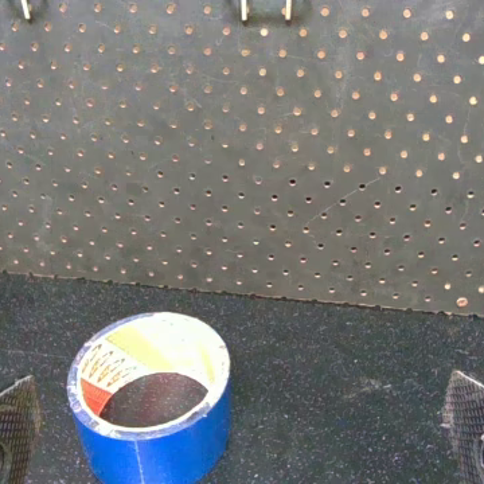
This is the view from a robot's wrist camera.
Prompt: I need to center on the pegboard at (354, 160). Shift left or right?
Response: Confirmed: right.

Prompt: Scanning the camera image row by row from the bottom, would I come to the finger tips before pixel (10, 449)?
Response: No.

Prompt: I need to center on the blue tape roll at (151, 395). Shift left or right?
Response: Confirmed: left.

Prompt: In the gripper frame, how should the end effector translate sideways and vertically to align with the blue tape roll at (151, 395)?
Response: Shift 6.2 centimetres to the left and 14.7 centimetres down.

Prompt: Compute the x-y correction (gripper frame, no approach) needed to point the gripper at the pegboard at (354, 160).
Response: To center the pegboard at (354, 160) on the tool axis, the gripper moves 7.6 centimetres to the right and 2.3 centimetres down.

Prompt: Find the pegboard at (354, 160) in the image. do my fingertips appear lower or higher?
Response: The fingertips are lower in the image.

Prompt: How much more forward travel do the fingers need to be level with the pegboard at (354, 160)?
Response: About 23.8 centimetres.

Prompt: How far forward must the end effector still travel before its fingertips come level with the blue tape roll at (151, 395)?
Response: 13.1 centimetres ahead.

